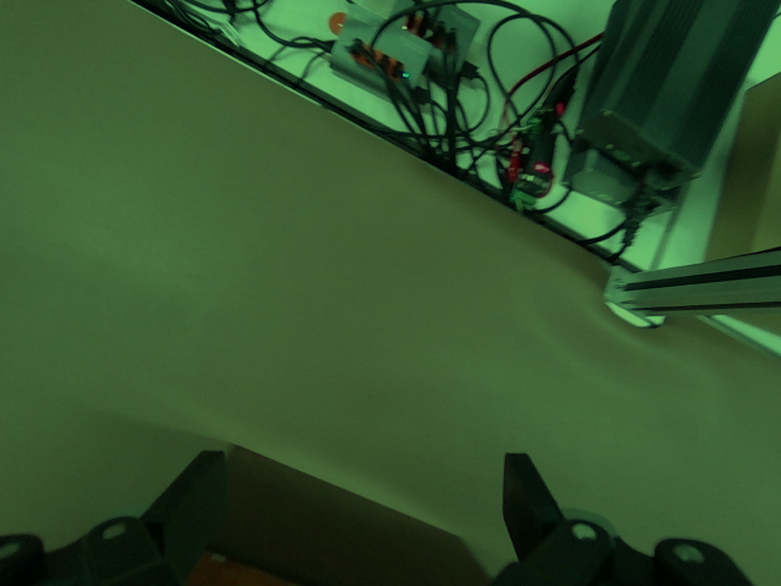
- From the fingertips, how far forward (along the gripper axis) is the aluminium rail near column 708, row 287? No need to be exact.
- 0.24 metres
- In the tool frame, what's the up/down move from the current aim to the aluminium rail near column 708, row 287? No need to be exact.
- up 0.05 metres
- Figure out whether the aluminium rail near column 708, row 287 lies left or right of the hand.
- right
